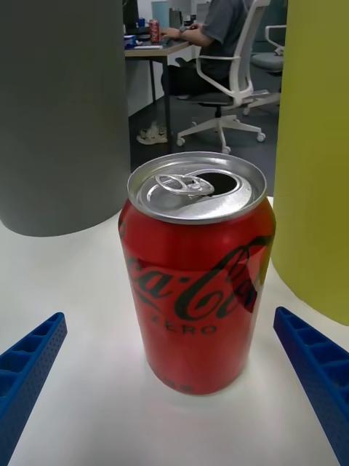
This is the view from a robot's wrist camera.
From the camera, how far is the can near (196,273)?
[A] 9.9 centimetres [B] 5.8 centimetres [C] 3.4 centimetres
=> [A] 9.9 centimetres
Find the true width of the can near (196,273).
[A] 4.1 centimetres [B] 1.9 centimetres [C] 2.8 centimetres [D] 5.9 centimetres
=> [D] 5.9 centimetres
